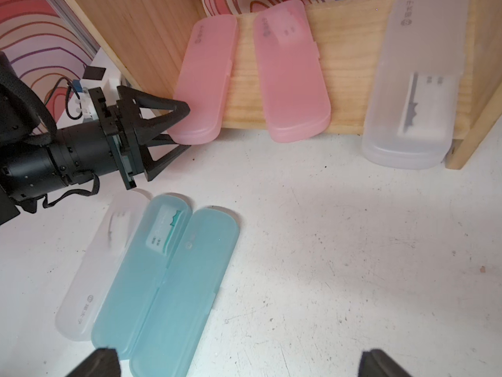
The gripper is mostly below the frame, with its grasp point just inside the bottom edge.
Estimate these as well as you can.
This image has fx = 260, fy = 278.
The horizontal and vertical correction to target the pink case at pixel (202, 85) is 61 mm left and 76 mm up.
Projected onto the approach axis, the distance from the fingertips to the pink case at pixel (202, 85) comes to 347 mm.
